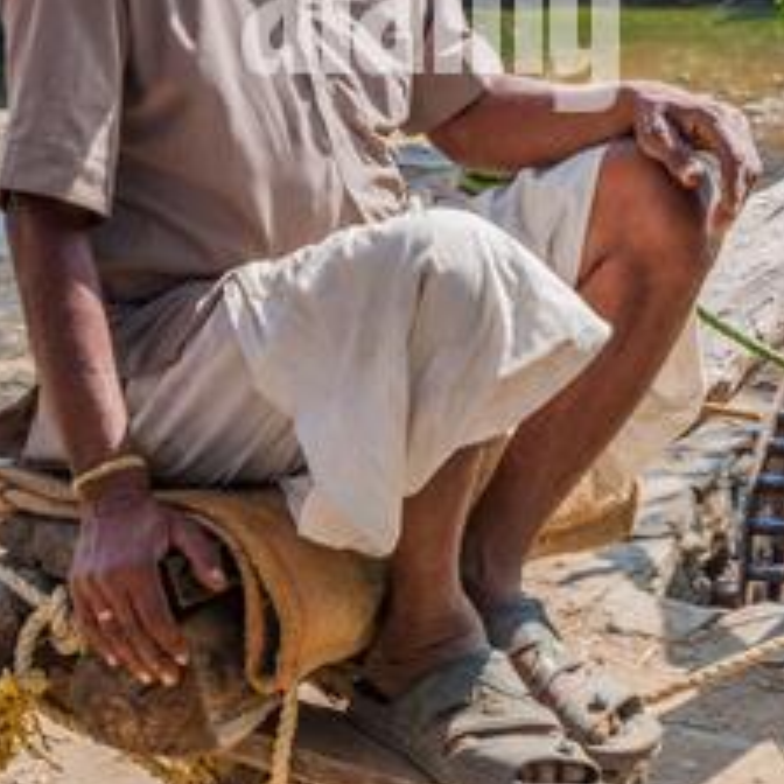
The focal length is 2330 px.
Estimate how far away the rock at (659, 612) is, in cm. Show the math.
Edges: (605, 595), (711, 630)
True size: about 21.0 cm
Apparent size = sqrt((711 - 605)^2 + (630 - 595)^2) = 112 px
Distance from the camera = focal length * true size / apparent size = 2330 * 21.0 / 112 = 436.9 cm
